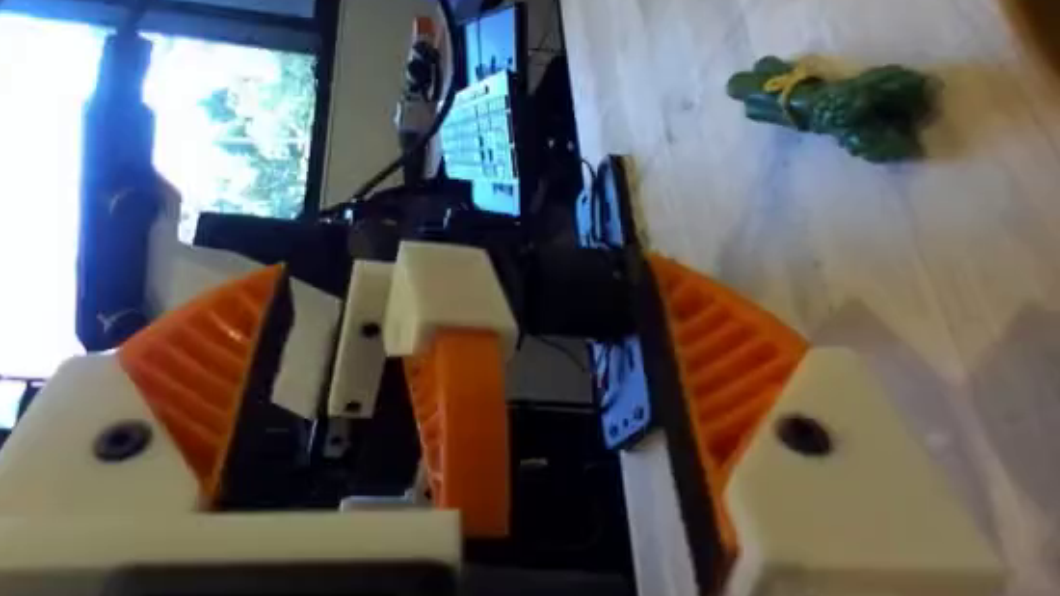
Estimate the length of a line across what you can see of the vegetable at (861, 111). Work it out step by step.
Real size ≈ 8.0 cm
Edges: (743, 104), (932, 116)
Size in pixels = √((932 - 743)² + (116 - 104)²) = 189 px
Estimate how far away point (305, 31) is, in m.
2.93
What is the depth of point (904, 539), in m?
0.09
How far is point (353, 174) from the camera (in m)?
2.63
